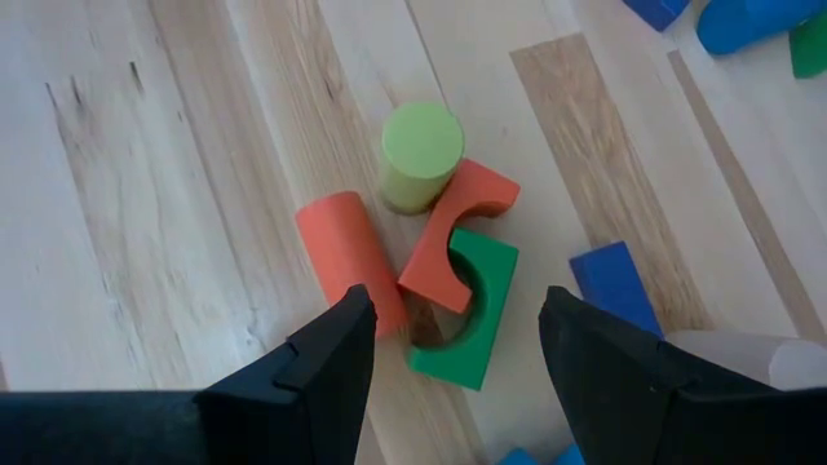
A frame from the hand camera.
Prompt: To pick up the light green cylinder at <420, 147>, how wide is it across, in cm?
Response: About 3 cm, judging by the image.

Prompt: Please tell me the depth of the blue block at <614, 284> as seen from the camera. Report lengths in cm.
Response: The depth is 19 cm.

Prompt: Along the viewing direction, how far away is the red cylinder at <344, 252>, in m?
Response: 0.17 m.

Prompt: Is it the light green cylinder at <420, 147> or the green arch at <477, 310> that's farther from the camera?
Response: The green arch is deeper.

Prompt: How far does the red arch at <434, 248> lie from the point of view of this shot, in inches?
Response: Depth: 7 in.

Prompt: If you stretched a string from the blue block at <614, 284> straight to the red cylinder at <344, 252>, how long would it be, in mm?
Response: ~125 mm

